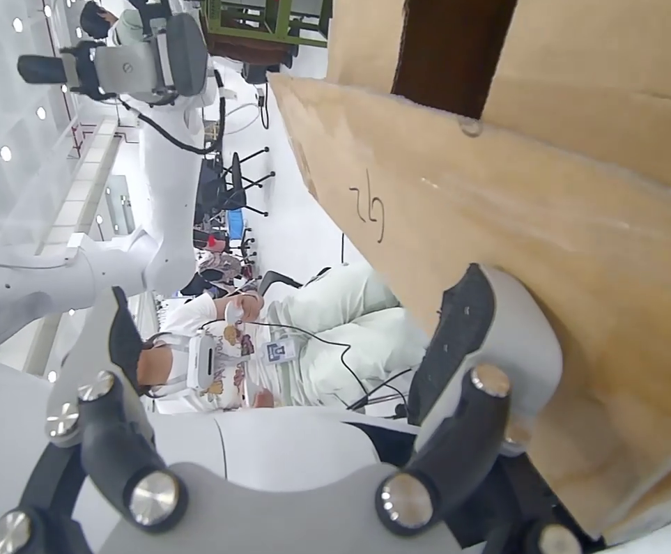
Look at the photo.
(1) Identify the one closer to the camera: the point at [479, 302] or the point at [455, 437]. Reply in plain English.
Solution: The point at [479, 302] and the point at [455, 437] differ in depth, and the closer of them is the point at [455, 437].
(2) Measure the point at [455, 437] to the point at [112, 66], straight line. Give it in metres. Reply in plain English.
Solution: A straight line from the point at [455, 437] to the point at [112, 66] would be 0.366 m long.
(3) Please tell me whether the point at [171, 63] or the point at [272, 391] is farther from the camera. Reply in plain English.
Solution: Out of the point at [171, 63] and the point at [272, 391], the one further from the camera is the point at [272, 391].
